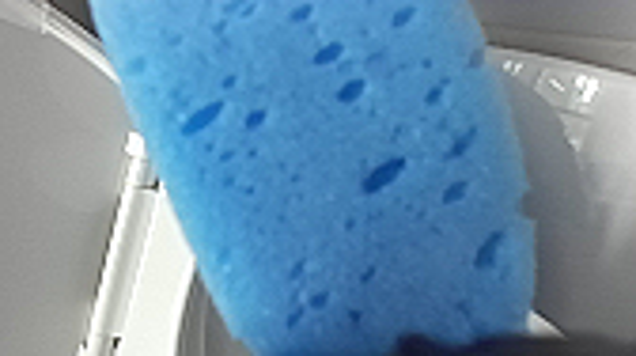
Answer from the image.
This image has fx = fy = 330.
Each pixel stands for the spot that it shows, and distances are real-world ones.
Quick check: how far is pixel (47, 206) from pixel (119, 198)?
2.0 inches
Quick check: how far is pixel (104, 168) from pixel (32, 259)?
3.5 inches
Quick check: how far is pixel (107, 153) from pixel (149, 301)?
5.1 inches
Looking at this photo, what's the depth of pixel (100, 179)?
11.1 inches
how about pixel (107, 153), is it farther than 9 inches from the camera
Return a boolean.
True
